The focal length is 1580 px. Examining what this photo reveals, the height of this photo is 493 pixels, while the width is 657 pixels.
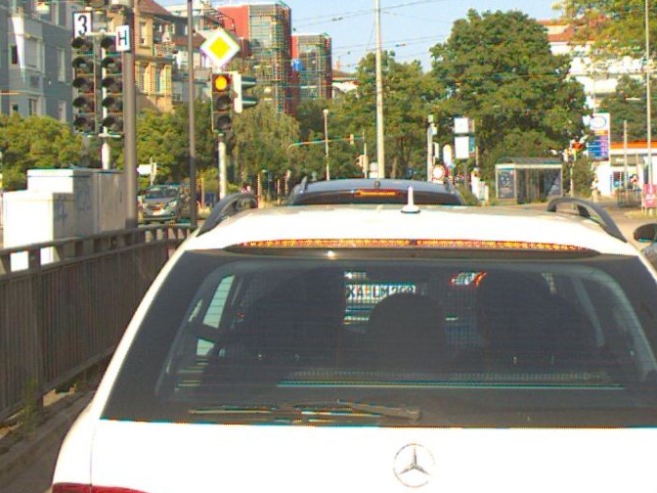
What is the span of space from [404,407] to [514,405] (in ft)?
0.82

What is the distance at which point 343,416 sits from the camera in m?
3.35

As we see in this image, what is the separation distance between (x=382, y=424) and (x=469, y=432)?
19 cm

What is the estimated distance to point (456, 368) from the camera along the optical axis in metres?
3.48

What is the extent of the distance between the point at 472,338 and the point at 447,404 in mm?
156

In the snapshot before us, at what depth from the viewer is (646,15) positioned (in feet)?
207

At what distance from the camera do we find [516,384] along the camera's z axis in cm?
334

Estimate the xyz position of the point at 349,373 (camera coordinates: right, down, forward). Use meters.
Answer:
(0.05, 0.29, 3.80)

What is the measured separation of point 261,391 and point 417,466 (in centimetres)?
42

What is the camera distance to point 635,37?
67360mm

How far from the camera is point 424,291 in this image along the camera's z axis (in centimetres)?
357

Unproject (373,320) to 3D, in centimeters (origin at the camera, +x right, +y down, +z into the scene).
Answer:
(10, 16, 354)

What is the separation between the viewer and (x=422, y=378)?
10.9 feet

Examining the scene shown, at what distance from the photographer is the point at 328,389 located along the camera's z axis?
3467 mm

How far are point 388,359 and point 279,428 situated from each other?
33 centimetres

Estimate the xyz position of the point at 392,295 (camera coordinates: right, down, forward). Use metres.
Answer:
(0.14, 0.10, 3.49)

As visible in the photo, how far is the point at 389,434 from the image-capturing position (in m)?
3.33
